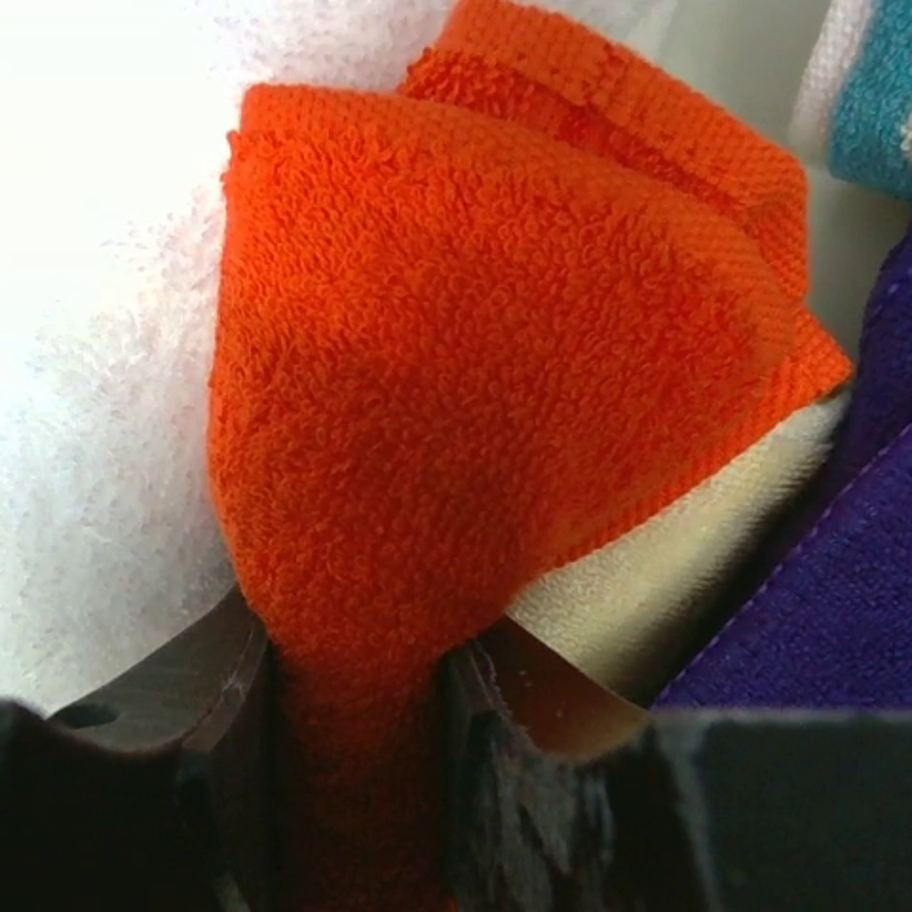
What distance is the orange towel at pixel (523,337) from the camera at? 8.9 centimetres.
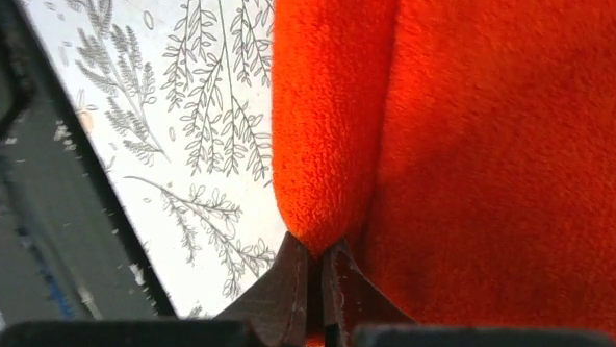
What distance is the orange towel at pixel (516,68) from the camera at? 11.7 centimetres.
